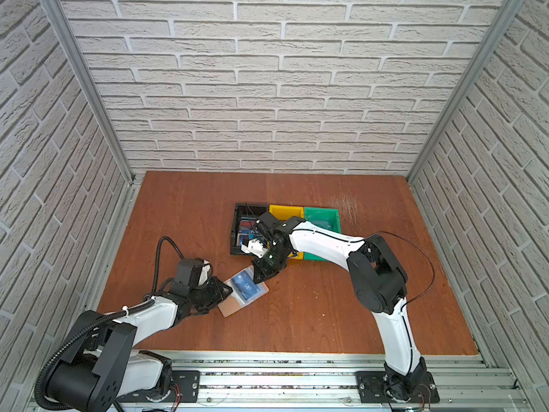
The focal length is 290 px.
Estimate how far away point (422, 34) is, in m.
0.86
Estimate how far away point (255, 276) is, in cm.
89.9
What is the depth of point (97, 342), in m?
0.48
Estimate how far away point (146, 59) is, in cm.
91.2
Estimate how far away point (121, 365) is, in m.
0.45
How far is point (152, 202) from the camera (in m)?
1.15
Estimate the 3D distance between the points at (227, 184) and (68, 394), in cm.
89.6
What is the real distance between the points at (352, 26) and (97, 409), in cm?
102.6
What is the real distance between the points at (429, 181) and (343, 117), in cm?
44.3
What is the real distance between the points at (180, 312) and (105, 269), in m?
0.47
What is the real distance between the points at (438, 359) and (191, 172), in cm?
106.5
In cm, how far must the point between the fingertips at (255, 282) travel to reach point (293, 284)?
12.8
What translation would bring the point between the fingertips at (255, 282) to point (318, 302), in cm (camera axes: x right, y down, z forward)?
19.5, 6.2, -0.7
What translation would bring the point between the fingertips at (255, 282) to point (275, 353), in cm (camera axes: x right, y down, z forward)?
5.6, 17.3, -9.6
